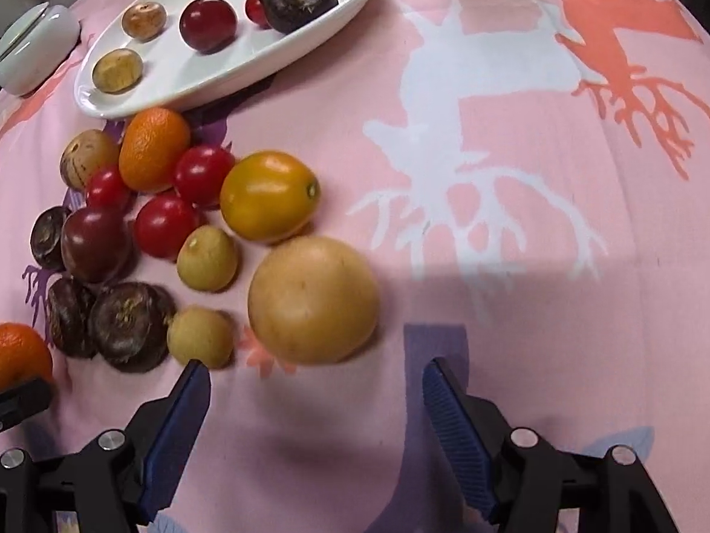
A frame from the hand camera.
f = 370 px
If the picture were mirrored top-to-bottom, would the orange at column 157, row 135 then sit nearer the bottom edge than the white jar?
no
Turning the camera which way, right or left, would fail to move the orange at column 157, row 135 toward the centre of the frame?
right
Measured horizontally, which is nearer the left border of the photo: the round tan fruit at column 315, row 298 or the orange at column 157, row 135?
the orange
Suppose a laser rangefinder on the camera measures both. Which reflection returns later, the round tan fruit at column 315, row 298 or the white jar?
the white jar
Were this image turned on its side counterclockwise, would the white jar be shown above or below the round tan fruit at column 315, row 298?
below
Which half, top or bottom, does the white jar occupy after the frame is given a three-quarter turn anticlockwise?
top
